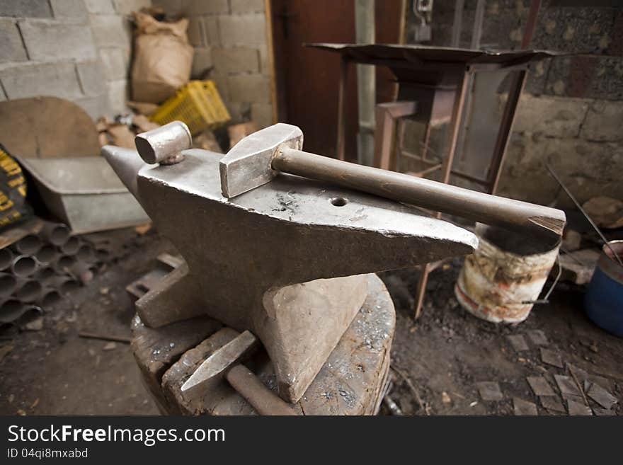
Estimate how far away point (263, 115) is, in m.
4.383
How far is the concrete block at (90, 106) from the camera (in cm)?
353.7
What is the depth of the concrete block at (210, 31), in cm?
410.5
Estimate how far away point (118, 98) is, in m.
3.853
